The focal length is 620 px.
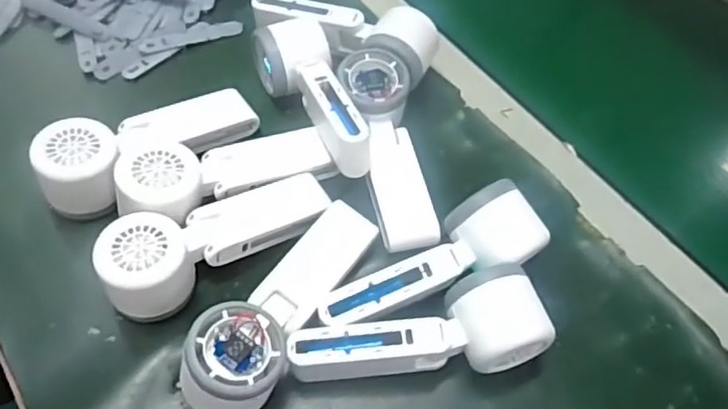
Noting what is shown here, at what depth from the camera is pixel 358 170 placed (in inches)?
18.26

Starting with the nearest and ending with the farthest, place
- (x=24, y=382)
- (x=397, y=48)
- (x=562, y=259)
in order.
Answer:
(x=24, y=382), (x=562, y=259), (x=397, y=48)

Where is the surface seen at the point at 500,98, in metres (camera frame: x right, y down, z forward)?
(0.123, -0.096, 0.560)

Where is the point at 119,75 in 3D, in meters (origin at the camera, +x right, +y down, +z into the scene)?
(-0.213, -0.113, 0.544)

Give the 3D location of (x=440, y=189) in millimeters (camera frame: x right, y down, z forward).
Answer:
(62, -12, 502)

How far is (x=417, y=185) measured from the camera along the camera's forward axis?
1.520 feet

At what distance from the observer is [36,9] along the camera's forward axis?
577 mm

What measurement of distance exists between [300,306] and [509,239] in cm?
14.7

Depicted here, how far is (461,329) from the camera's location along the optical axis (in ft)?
1.298

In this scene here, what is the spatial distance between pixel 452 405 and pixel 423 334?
2.17 inches

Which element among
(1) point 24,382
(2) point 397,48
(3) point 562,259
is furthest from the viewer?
(2) point 397,48

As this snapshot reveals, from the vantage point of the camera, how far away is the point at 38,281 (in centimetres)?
43.8

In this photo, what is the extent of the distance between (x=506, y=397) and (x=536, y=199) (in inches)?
6.06

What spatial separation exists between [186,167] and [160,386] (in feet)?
0.485

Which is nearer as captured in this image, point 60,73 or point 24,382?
point 24,382

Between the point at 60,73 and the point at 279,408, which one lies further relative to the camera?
the point at 60,73

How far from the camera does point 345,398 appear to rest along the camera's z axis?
0.405 meters

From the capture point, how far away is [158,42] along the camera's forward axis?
0.564 m

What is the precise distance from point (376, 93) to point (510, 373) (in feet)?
0.754

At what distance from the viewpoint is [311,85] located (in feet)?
1.545

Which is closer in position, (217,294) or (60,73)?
(217,294)

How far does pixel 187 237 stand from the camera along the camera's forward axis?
0.420 metres

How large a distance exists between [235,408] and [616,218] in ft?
1.047
